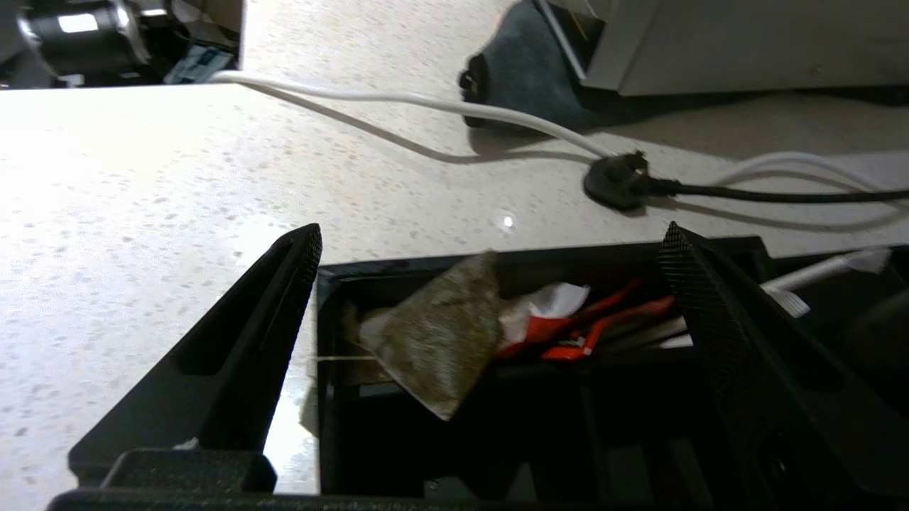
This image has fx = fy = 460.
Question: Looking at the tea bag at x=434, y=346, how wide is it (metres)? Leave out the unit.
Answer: 0.038

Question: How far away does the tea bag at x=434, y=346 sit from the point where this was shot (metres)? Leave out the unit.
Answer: 0.129

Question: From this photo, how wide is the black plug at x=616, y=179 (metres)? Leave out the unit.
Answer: 0.039

